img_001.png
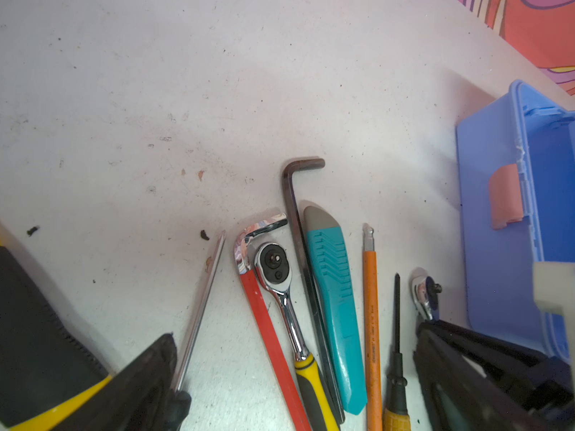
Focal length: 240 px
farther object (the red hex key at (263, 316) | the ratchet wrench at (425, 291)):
the ratchet wrench
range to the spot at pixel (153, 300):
6 inches
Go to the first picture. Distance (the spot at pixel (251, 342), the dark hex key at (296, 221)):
4 inches
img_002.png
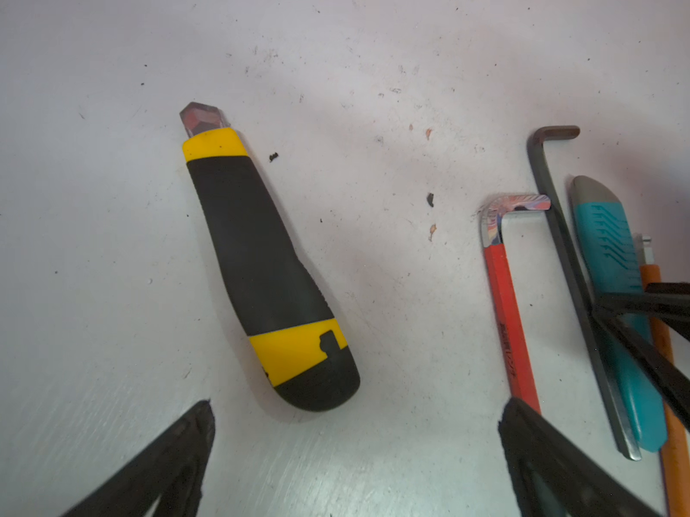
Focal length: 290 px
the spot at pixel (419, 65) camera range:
8 inches
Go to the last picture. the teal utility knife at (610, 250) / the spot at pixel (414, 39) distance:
7 inches
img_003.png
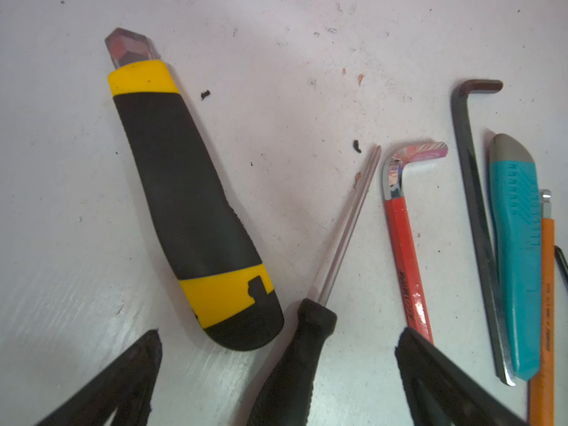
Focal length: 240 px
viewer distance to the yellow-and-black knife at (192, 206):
4 inches
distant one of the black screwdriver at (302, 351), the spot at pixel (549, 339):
the spot at pixel (549, 339)
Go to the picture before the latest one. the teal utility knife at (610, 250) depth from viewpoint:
7 inches
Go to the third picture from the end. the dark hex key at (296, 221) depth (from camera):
8 inches
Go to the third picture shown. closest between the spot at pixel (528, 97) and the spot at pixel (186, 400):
the spot at pixel (186, 400)
